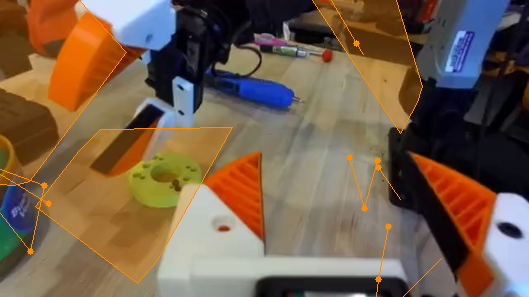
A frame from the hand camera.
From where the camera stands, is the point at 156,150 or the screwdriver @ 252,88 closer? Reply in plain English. It's the point at 156,150.
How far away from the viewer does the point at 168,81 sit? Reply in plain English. That's 28.8 cm.
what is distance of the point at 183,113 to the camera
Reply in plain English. The depth is 30.7 cm.
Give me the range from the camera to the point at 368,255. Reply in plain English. The camera is 33.7 cm from the point at 368,255.
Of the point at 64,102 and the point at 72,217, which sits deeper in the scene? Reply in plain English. The point at 72,217 is the more distant one.
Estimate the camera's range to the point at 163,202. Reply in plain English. It's about 35.4 cm away.
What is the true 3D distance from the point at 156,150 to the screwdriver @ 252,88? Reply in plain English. That's roughly 28.0 cm.
